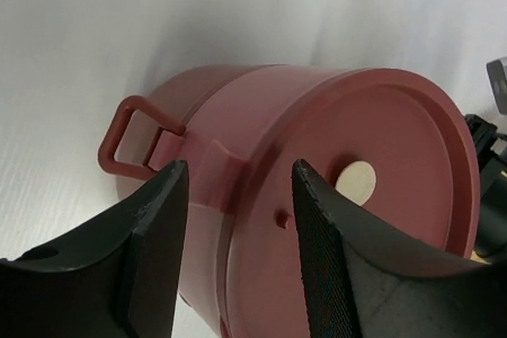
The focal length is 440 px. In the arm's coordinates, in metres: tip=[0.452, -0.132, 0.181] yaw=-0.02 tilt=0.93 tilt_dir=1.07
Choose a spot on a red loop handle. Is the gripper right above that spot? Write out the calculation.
Red loop handle: pixel (134, 103)
Going straight down, the gripper lands at: (237, 171)
Error right in the picture ≈ -0.010 m
Error up in the picture ≈ 0.020 m
Picture right, in the arm's axes = (cos(yaw), sin(yaw)) = (cos(-0.02), sin(-0.02)) = (1.000, -0.020)
Picture up, in the arm's axes = (-sin(yaw), cos(yaw)) = (0.020, 1.000)
Move = error right × picture right + error up × picture up = -0.010 × (1.000, -0.020) + 0.020 × (0.020, 1.000) = (-0.010, 0.020) m
Target = tip + move = (0.452, -0.132) + (-0.010, 0.020) = (0.442, -0.112) m
Distance to move = √((-0.010)² + 0.020²) = 0.022 m
Lined up (within 0.02 m)? 0.022 ≥ 0.02, so no
